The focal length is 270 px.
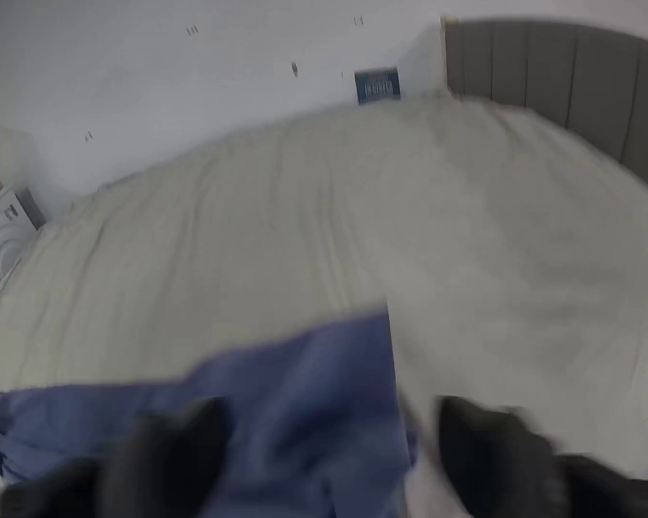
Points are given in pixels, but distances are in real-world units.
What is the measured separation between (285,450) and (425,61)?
1283 millimetres

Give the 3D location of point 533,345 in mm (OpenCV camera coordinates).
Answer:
(178, 71, 180)

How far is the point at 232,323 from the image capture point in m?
0.263

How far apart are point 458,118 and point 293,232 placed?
20.82 inches

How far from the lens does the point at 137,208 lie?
0.567m

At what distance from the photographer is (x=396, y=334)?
0.222m

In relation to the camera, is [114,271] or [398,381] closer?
[398,381]

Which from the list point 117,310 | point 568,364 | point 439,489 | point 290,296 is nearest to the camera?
point 439,489

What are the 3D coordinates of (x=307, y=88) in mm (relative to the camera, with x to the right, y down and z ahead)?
(-70, -671, 949)

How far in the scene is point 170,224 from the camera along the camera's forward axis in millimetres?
444

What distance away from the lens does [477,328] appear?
8.12 inches

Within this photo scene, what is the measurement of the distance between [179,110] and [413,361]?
120.0 centimetres

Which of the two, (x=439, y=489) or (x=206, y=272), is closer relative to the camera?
(x=439, y=489)

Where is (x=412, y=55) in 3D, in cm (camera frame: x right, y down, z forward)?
(34.3, -83.5, 87.7)

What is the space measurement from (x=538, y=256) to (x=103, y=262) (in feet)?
2.228

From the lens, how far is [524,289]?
220 millimetres

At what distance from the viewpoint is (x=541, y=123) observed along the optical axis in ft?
1.443

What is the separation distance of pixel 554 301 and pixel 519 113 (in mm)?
575

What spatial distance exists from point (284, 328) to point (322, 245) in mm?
115

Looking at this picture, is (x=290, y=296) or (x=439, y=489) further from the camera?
(x=290, y=296)

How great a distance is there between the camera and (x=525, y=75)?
454 mm

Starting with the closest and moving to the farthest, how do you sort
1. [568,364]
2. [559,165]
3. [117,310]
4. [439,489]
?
[439,489] < [568,364] < [117,310] < [559,165]

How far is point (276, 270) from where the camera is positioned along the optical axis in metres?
0.306
